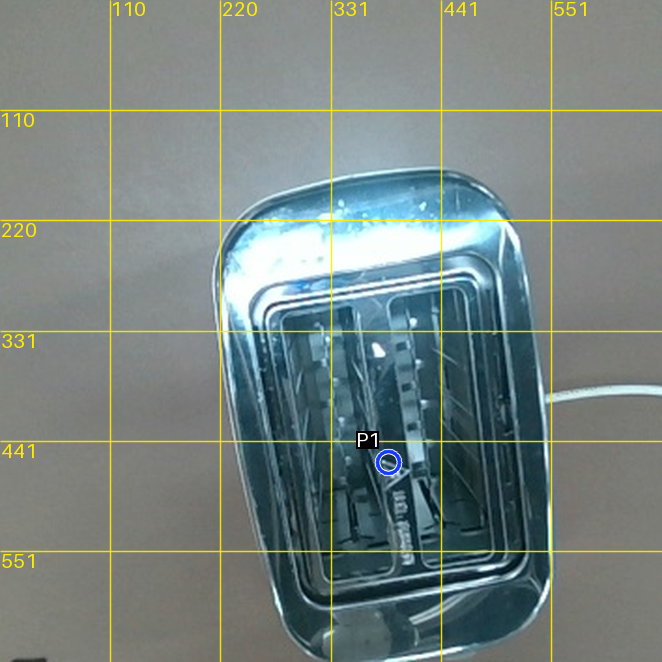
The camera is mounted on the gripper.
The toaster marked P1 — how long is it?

roughly 246 mm

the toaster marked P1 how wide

roughly 156 mm

